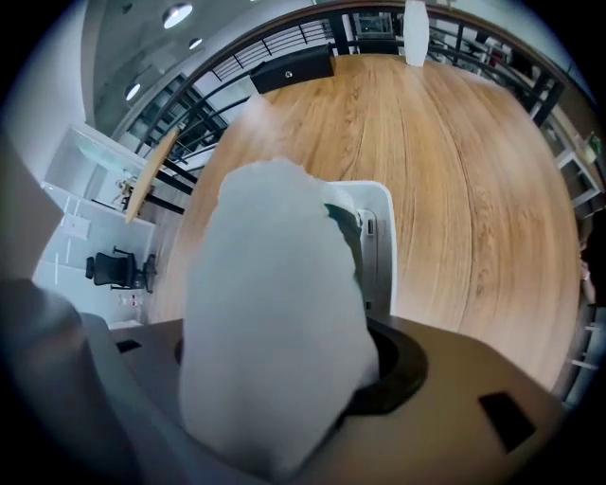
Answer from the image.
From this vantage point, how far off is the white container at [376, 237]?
Approx. 137 millimeters
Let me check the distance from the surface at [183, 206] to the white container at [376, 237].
Approx. 2591 millimeters
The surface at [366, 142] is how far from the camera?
Approx. 182 millimeters
